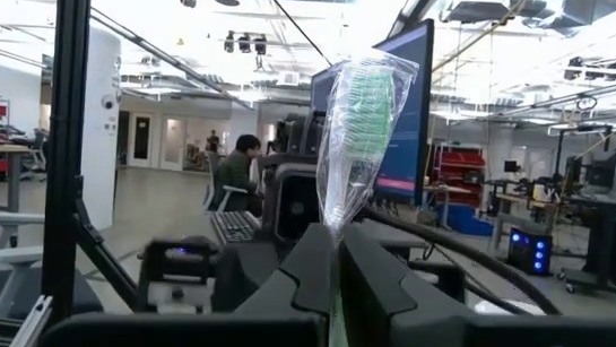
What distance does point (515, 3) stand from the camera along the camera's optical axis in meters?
3.325

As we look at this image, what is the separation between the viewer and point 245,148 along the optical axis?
3626 millimetres

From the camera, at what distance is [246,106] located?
17.459 ft

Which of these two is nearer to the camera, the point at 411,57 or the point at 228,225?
the point at 411,57

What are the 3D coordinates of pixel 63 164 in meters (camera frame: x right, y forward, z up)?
(-0.362, 0.531, 0.013)

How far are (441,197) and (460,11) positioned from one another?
3129 millimetres

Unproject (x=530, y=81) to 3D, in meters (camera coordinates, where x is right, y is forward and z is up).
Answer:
(2.999, 4.987, 1.233)

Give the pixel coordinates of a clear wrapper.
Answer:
[357, 141]

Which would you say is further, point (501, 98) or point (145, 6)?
point (501, 98)

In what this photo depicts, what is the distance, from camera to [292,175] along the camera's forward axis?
0.229m

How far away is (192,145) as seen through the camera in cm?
521.2

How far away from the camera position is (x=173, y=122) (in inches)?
204.50

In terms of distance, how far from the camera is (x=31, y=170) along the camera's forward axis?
4.444 meters

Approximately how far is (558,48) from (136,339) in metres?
5.701

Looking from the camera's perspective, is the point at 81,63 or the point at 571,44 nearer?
the point at 81,63

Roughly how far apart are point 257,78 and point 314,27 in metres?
1.106

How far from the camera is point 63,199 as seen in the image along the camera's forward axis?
534 millimetres

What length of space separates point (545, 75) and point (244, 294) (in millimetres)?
5919
